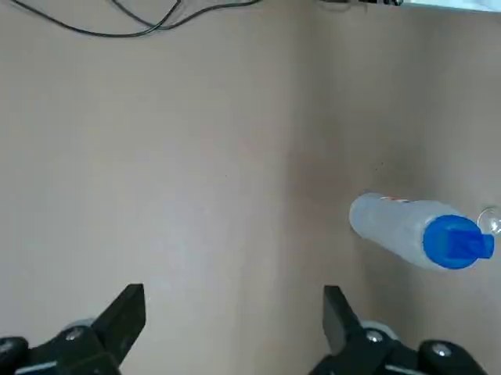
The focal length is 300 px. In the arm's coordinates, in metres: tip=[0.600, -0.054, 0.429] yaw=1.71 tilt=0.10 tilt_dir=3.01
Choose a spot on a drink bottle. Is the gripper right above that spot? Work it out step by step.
Drink bottle: at (416, 230)
Spot straight below the gripper: (245, 211)
Offset right in the image ≈ 0.215 m
Offset up in the image ≈ -0.005 m
Image right, in the arm's axes = (cos(yaw), sin(yaw)) = (cos(1.71), sin(1.71)) = (-0.139, 0.990)
Image up, in the arm's axes = (-sin(yaw), cos(yaw)) = (-0.990, -0.139)
Move = offset right × image right + offset up × image up = 0.215 × (-0.139, 0.990) + (-0.005) × (-0.990, -0.139) = (-0.025, 0.214) m
Target = tip + move = (0.600, -0.054) + (-0.025, 0.214) = (0.575, 0.160) m
Distance to move = √((-0.025)² + 0.214²) = 0.215 m
Lined up (within 0.02 m)? 0.215 ≥ 0.02, so no
